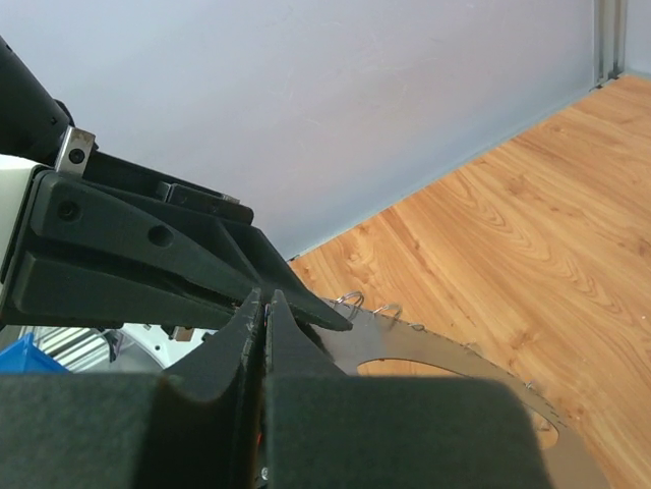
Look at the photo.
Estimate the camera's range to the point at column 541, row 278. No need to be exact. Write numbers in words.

twenty-two inches

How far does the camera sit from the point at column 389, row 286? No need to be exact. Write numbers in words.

twenty-six inches

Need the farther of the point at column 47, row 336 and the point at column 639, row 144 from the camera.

the point at column 47, row 336

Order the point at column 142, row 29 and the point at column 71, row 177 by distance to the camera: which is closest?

the point at column 71, row 177

